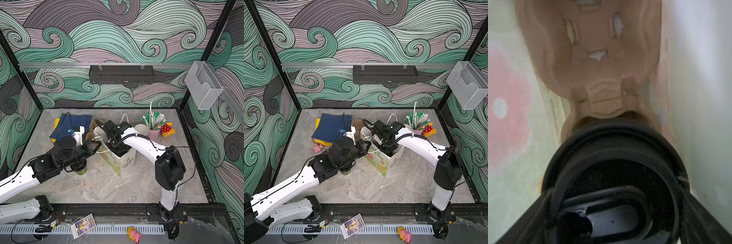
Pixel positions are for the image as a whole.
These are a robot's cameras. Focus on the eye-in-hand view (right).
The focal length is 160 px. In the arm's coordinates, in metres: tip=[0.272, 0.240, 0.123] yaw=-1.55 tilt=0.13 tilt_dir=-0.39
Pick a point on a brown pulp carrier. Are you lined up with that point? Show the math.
Brown pulp carrier: at (590, 38)
Going straight down, the gripper lands at: (612, 195)
Offset right in the image ≈ -0.016 m
Offset up in the image ≈ 0.082 m
Image right, in the arm's axes = (cos(yaw), sin(yaw)) = (cos(-1.55), sin(-1.55)) = (0.021, -1.000)
Image up, in the arm's axes = (-sin(yaw), cos(yaw)) = (1.000, 0.021)
Move = offset right × image right + offset up × image up = -0.016 × (0.021, -1.000) + 0.082 × (1.000, 0.021) = (0.082, 0.018) m
New position = tip + move = (0.272, 0.240) + (0.082, 0.018) = (0.354, 0.258) m
Length of the move = √(0.082² + 0.018²) = 0.084 m
Lined up (within 0.02 m)? 0.084 ≥ 0.02, so no
